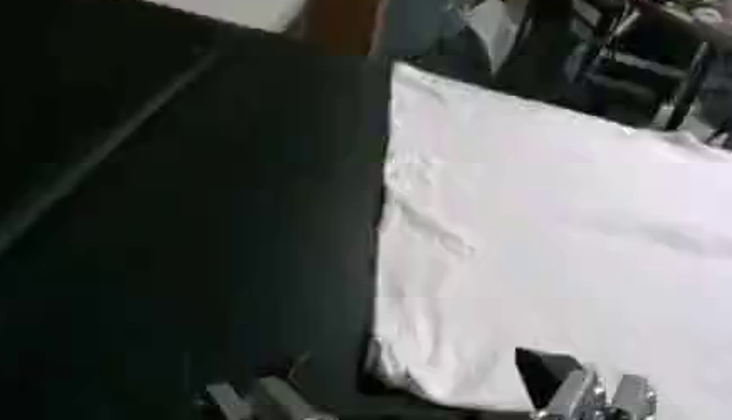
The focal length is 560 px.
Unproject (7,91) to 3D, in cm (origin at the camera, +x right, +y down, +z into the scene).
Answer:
(-26.9, -8.9, 43.1)

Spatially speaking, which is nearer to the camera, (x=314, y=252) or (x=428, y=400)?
(x=428, y=400)

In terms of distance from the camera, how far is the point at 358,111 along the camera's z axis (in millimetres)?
557

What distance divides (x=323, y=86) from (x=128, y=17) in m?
0.239

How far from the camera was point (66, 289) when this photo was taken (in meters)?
0.273

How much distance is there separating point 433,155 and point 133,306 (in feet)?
0.994

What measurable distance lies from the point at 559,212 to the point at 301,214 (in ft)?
0.722

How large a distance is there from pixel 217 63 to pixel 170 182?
248mm

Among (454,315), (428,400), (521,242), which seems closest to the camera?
(428,400)

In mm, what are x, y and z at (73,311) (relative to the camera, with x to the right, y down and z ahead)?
(-136, 48, 262)

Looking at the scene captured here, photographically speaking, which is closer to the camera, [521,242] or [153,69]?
[521,242]

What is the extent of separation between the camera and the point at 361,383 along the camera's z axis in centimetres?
26.4

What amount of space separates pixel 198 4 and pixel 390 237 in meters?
0.585

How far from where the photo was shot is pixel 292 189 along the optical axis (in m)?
0.408

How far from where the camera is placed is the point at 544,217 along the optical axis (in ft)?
1.457

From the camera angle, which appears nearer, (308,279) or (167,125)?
(308,279)

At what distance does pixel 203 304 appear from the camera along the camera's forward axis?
28.6 cm

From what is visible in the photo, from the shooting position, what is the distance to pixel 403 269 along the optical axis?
34.6cm

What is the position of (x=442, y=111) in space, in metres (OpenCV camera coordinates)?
(0.083, -0.105, 0.598)

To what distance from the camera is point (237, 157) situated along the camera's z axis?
1.408 ft

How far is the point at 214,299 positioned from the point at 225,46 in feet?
1.376

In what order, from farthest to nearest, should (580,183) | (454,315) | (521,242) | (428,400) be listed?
1. (580,183)
2. (521,242)
3. (454,315)
4. (428,400)

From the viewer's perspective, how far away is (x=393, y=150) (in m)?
0.494
